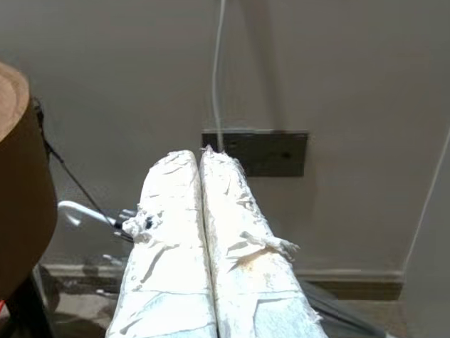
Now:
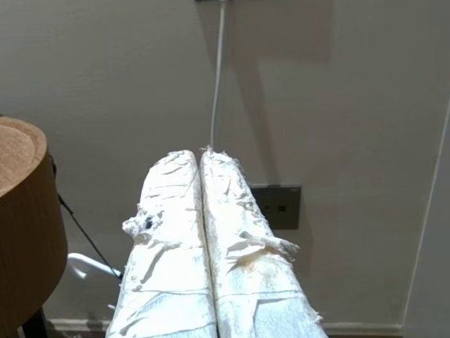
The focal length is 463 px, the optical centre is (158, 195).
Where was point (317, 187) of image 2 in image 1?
[325, 133]
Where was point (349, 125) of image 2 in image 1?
[366, 67]
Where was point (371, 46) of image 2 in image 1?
out of view
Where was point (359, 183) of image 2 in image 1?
[370, 129]
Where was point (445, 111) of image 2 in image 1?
out of view
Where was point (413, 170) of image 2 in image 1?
[430, 116]
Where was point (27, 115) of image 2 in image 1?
[9, 53]
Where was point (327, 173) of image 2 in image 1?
[337, 119]
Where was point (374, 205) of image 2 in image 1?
[385, 152]
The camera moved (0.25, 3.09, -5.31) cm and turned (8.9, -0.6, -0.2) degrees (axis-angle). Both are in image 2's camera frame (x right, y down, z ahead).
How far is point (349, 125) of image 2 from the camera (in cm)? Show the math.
In image 1: (366, 67)
Lens distortion: small
Without the rotation = (366, 67) rotated by (-8.9, 0.6, 0.2) degrees = (366, 142)
Shift in x = 366 − 349 = 17 px
Pixels from centre = 366 − 158 = 208 px
Depth = (focal length × move right − pixels from centre × move ahead) ÷ shift = (463 × 0.25 − 208 × (-5.31)) ÷ 17 = (115.75 − (-1104.48)) ÷ 17 = 1220.23 ÷ 17 = 71.8 cm
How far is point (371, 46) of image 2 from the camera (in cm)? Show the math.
In image 1: out of view, so can't triangulate
Depth by eye ≈ 66.3 cm
